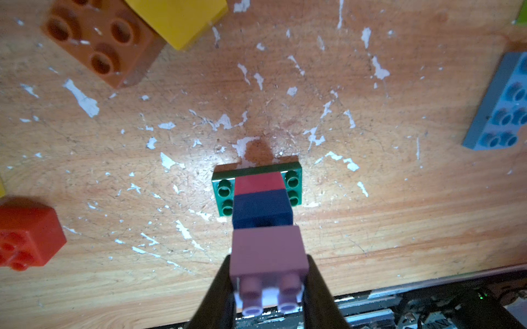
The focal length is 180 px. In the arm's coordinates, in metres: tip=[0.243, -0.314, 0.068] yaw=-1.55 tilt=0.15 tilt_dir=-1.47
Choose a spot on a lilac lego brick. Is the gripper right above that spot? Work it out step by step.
Lilac lego brick: pixel (269, 264)
Going straight down, the gripper lands at: (266, 263)
Gap right in the picture ≈ -0.001 m
Gap up in the picture ≈ 0.018 m
Picture right, in the arm's axes = (cos(yaw), sin(yaw)) = (cos(-1.55), sin(-1.55)) = (0.021, -1.000)
Picture up, in the arm's axes = (-sin(yaw), cos(yaw)) = (1.000, 0.021)
Move = gap right · picture right + gap up · picture up = -0.001 · (0.021, -1.000) + 0.018 · (1.000, 0.021) = (0.018, 0.001) m
Goal = tip + move = (0.243, -0.314) + (0.018, 0.001) = (0.261, -0.313) m
Length of the move = √(0.018² + 0.001²) = 0.018 m
Lined up (within 0.02 m)? 0.018 < 0.02, so yes
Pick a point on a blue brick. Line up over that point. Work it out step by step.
Blue brick: pixel (260, 209)
Going straight down, the gripper lands at: (266, 263)
Gap right in the picture ≈ -0.001 m
Gap up in the picture ≈ 0.020 m
Picture right, in the arm's axes = (cos(yaw), sin(yaw)) = (cos(-1.55), sin(-1.55)) = (0.021, -1.000)
Picture up, in the arm's axes = (-sin(yaw), cos(yaw)) = (1.000, 0.021)
Move = gap right · picture right + gap up · picture up = -0.001 · (0.021, -1.000) + 0.020 · (1.000, 0.021) = (0.020, 0.001) m
Goal = tip + move = (0.243, -0.314) + (0.020, 0.001) = (0.263, -0.313) m
Length of the move = √(0.020² + 0.001²) = 0.02002 m
Already lined up (within 0.02 m)? 0.02002 ≥ 0.02, so no
